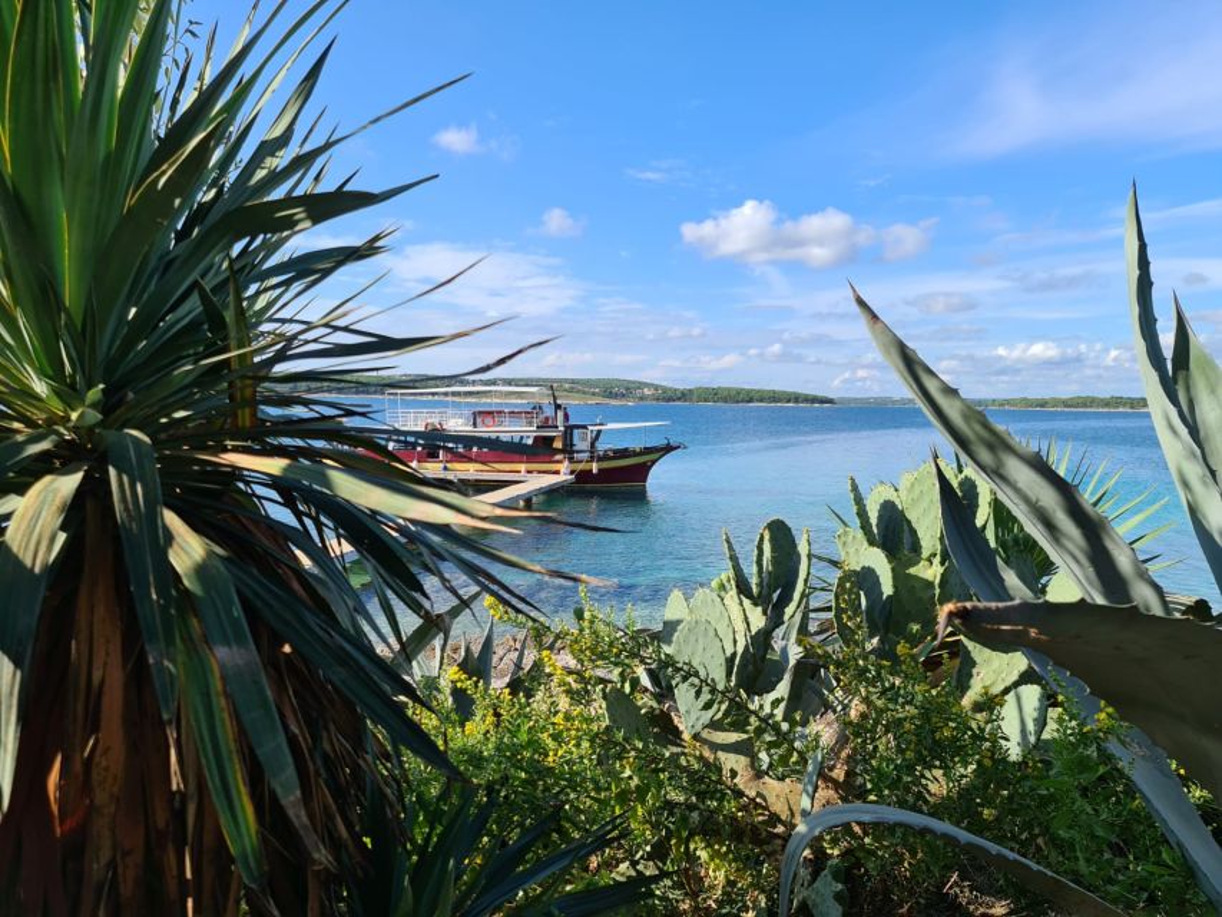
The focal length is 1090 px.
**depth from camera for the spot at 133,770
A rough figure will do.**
About 323 cm from the camera.

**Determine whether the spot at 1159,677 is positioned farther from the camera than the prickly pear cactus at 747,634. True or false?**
false

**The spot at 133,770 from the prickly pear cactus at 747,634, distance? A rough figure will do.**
It comes to 214 cm.

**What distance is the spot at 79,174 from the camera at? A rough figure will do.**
327 cm or so.

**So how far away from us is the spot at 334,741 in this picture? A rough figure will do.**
Close to 339 cm.

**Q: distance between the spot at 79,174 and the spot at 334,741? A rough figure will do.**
That's roughly 188 cm.

